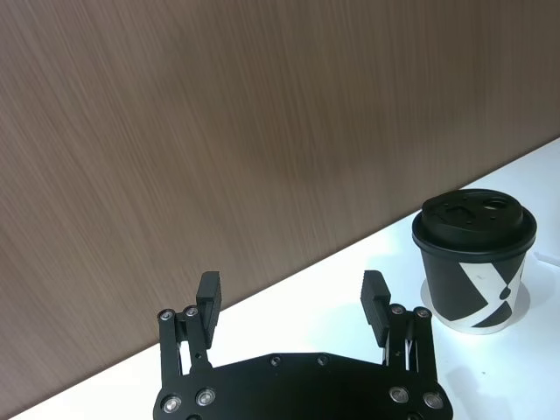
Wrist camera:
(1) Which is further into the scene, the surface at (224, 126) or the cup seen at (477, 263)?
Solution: the surface at (224, 126)
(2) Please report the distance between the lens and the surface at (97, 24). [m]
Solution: 0.287 m
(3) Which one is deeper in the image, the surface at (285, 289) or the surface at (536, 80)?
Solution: the surface at (536, 80)
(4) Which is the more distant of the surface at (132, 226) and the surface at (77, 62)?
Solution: the surface at (132, 226)
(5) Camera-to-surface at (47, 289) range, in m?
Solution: 0.333 m
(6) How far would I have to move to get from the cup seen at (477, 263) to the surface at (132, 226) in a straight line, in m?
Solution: 0.311 m
